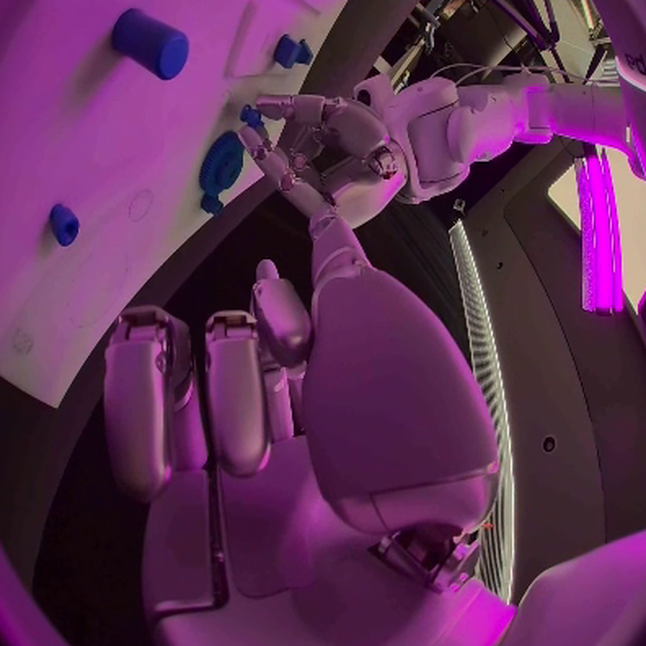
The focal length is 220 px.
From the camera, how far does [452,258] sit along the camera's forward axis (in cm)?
228.3

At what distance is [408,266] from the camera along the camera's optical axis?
4.885 ft

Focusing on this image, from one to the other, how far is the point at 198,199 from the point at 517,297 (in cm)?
220.1

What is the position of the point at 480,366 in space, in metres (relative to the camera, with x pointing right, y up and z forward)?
(1.306, -0.309, 1.545)

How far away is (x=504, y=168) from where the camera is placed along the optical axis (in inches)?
80.32

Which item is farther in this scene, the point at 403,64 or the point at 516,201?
the point at 516,201

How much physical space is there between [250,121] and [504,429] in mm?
1823

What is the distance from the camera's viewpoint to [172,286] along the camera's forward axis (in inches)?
10.88

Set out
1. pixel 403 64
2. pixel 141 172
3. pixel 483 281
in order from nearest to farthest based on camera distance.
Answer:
pixel 141 172 → pixel 403 64 → pixel 483 281

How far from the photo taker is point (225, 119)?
0.16 m

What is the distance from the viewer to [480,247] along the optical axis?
6.714 feet

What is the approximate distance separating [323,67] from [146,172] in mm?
307

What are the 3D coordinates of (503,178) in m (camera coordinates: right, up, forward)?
(2.388, 1.490, 2.048)

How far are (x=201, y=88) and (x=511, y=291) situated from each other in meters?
2.27

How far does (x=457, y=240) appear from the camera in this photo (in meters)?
2.37

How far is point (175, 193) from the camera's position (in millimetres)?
162

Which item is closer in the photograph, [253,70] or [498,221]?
[253,70]

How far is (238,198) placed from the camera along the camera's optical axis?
1.101 ft

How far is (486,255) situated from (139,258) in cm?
267.9

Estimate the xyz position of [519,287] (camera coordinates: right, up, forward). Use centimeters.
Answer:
(172.6, 21.7, 145.5)

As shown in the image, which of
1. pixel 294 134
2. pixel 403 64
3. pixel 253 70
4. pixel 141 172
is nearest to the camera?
pixel 141 172

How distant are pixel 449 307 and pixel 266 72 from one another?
1.94 meters

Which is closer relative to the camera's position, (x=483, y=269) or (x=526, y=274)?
(x=526, y=274)
